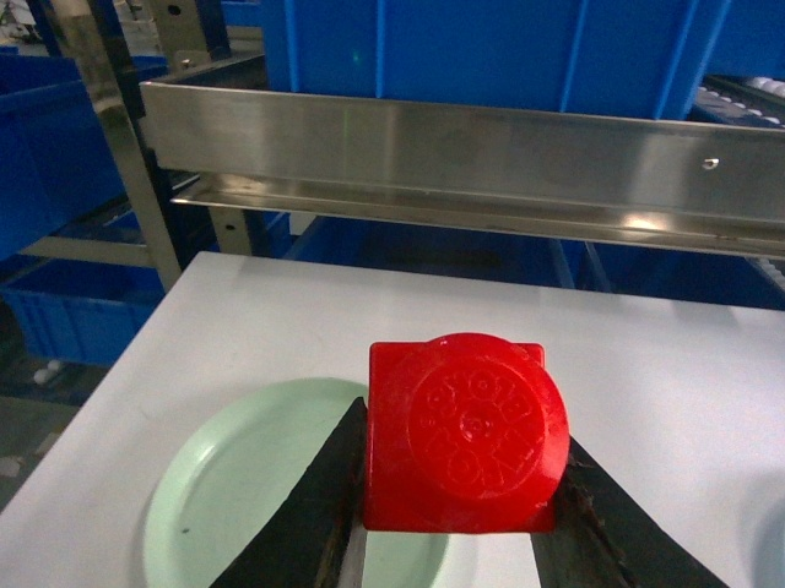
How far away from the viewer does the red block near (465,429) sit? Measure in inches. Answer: In this image, the depth of the red block near (465,429) is roughly 2.9 in.
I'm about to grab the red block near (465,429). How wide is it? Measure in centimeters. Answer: The red block near (465,429) has a width of 3.1 cm.
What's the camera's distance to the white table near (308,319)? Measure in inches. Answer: The estimated depth of the white table near (308,319) from the camera is 17.5 in.
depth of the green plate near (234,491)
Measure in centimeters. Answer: Seen from the camera, the green plate near (234,491) lies at a depth of 31.6 cm.
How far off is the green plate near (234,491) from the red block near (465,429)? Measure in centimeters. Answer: The Euclidean distance from the red block near (465,429) to the green plate near (234,491) measures 28.9 cm.
